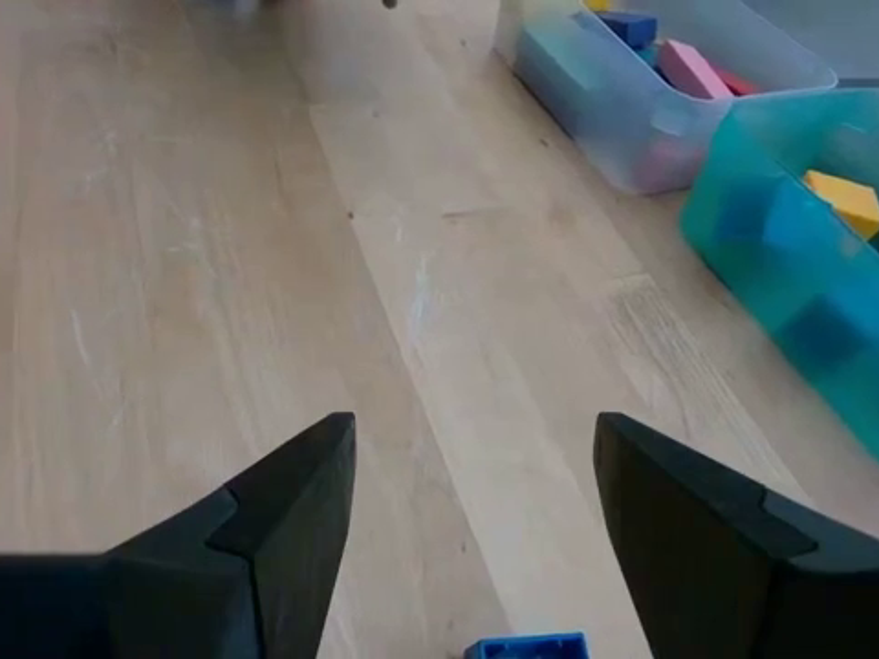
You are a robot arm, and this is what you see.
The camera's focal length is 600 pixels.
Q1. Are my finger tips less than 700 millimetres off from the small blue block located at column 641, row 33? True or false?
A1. True

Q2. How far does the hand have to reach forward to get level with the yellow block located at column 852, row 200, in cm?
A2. 22.7 centimetres

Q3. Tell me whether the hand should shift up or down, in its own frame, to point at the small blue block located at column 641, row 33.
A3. Up

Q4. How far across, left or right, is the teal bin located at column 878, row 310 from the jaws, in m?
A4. Right by 0.175 metres

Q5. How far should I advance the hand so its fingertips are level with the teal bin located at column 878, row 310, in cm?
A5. 13.1 centimetres

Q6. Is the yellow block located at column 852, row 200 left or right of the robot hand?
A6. Right

